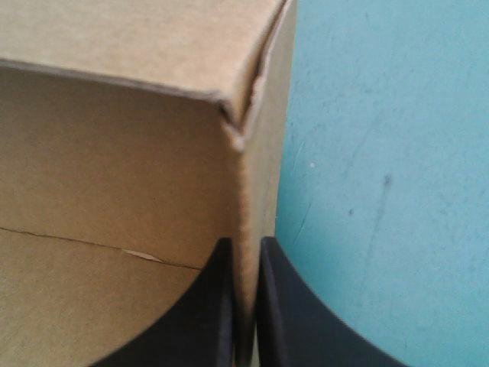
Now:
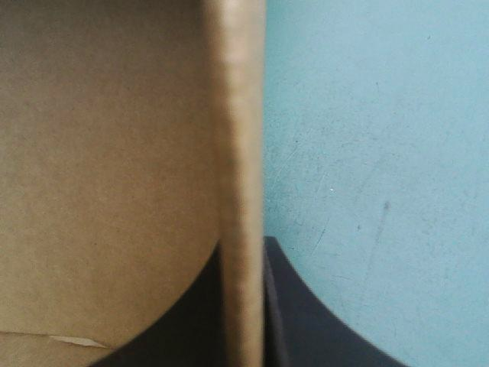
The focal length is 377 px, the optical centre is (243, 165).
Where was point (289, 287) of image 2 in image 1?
on the gripper
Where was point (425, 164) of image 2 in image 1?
[439, 117]
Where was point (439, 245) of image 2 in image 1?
[461, 229]
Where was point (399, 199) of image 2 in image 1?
[405, 170]
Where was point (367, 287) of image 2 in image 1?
[365, 291]
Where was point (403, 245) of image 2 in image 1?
[412, 231]
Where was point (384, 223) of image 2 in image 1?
[386, 204]
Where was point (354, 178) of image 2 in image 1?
[342, 146]
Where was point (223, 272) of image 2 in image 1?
on the gripper
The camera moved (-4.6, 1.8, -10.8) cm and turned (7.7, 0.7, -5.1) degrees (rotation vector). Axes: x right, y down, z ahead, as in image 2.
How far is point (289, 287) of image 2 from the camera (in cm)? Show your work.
In image 1: it moves with the camera, so can't triangulate
Depth by eye ≈ 8.9 cm
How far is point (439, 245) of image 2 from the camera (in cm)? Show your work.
In image 1: (461, 229)
Lens distortion: small
Corrected for the turn = (461, 229) rotated by (-7.7, -0.7, 5.1) degrees = (454, 302)
Disparity in y = 302 - 245 = 57 px
Pixels from centre = 302 - 165 = 137 px
Depth = (focal length * move down - pixels from centre * move ahead) / disparity = (377 * 1.8 - 137 * (-10.8)) / 57 = (678.6 - (-1479.6)) / 57 = 2158.2 / 57 = 37.9 cm
